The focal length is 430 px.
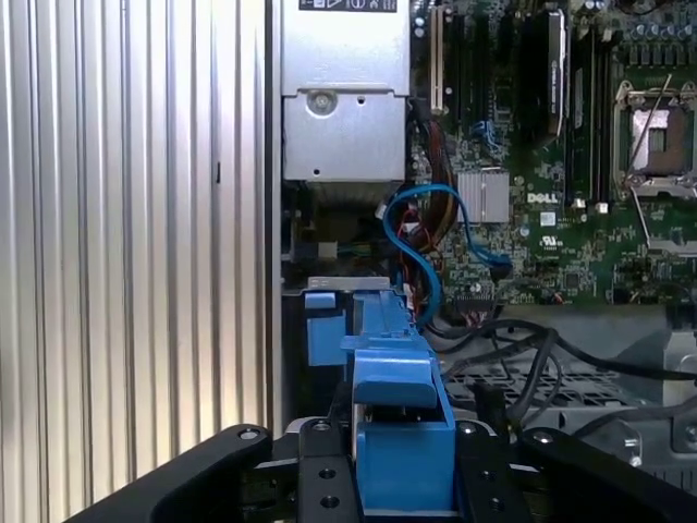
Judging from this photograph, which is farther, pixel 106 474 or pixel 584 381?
pixel 106 474

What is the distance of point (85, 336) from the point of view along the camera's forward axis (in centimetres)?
38.0

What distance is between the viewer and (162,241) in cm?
38.0

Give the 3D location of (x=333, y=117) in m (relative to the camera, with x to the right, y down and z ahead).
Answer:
(-0.007, -0.077, 0.220)

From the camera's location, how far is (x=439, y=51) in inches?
13.68

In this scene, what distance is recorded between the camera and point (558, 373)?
1.197 feet

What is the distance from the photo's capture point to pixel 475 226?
36.8 centimetres

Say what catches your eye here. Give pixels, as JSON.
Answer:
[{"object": "thin blue cable", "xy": [431, 281]}]

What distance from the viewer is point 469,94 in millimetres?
362

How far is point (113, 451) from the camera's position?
1.251 ft

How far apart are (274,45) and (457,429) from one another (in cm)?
19.3

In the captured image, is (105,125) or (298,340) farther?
(105,125)

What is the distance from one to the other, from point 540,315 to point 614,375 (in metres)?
0.07

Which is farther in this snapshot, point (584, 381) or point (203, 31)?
point (203, 31)

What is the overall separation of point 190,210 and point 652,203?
0.41 m

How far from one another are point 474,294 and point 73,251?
35.2 centimetres

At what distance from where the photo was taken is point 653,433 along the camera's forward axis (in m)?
0.30

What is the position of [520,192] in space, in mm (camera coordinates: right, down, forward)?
(148, -64, 368)
